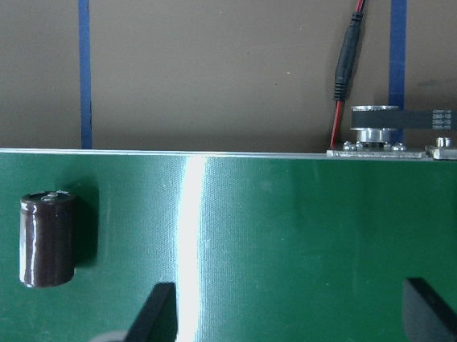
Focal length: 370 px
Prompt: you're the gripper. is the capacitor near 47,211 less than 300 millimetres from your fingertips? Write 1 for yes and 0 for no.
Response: 1

